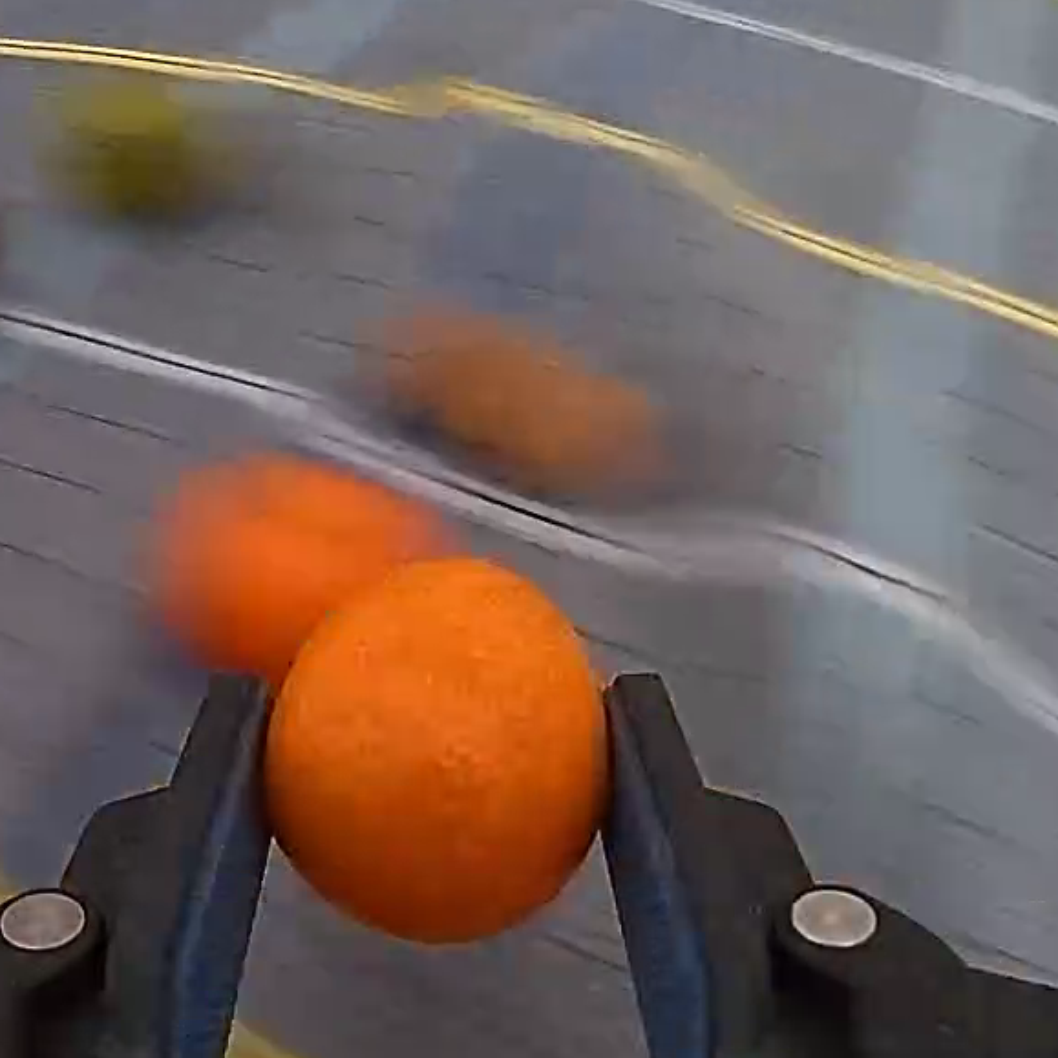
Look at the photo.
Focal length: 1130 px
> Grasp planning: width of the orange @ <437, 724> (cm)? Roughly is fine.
The orange @ <437, 724>: about 3 centimetres.
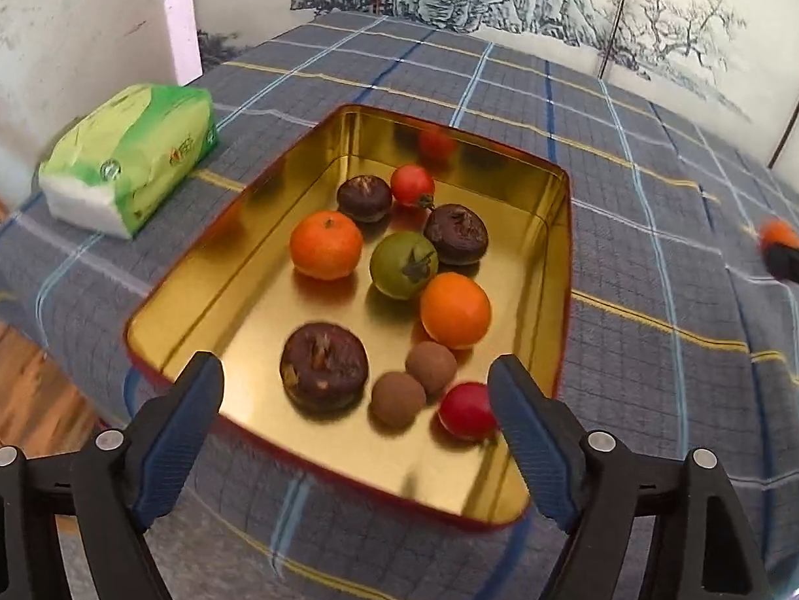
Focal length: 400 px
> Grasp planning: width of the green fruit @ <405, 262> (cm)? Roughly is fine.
The green fruit @ <405, 262>: about 4 centimetres.
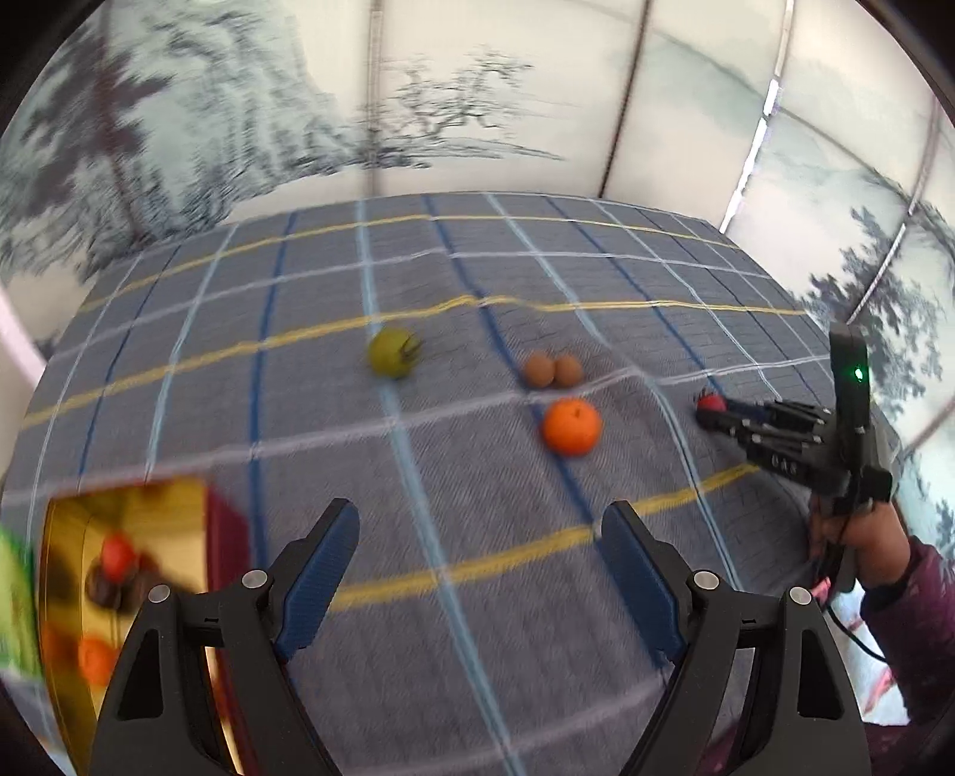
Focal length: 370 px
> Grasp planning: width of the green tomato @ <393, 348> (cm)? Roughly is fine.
The green tomato @ <393, 348>: about 4 centimetres.
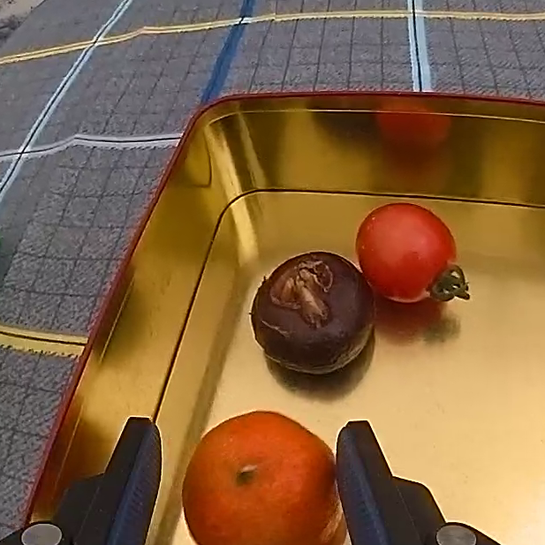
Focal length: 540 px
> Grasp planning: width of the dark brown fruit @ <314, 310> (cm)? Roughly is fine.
The dark brown fruit @ <314, 310>: about 4 centimetres.
